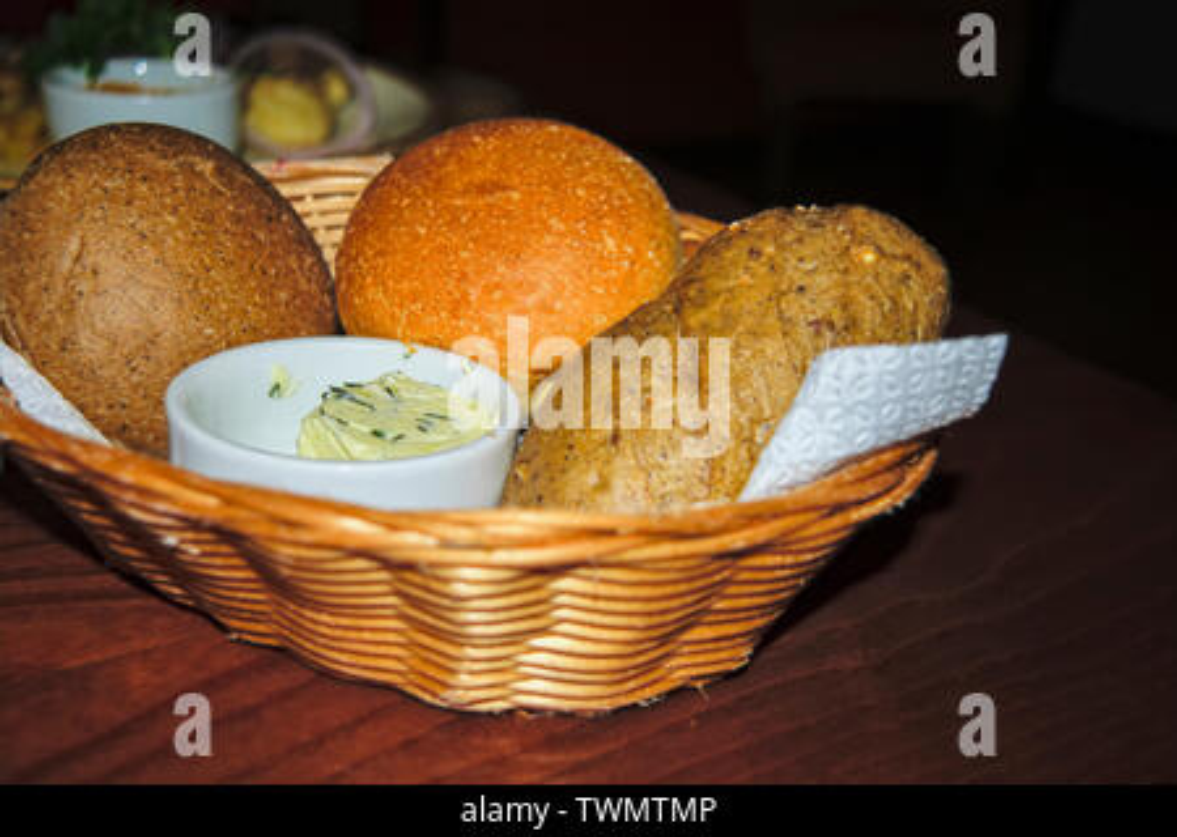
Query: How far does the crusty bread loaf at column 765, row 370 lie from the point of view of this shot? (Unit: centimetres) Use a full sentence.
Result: The camera is separated from the crusty bread loaf at column 765, row 370 by 36.7 cm.
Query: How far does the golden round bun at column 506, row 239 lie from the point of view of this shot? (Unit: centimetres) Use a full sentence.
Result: The camera is separated from the golden round bun at column 506, row 239 by 42.0 cm.
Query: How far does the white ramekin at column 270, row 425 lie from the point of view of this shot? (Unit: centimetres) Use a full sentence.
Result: The camera is separated from the white ramekin at column 270, row 425 by 40.1 cm.
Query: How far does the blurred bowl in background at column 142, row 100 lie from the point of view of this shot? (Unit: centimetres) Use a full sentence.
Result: The camera is separated from the blurred bowl in background at column 142, row 100 by 55.0 cm.
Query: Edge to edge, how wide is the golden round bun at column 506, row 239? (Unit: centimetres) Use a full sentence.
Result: A gripper closing on the golden round bun at column 506, row 239 needs an opening of about 8.1 cm.
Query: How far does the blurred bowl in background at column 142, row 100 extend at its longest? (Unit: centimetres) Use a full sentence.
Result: The length of the blurred bowl in background at column 142, row 100 is about 6.1 cm.
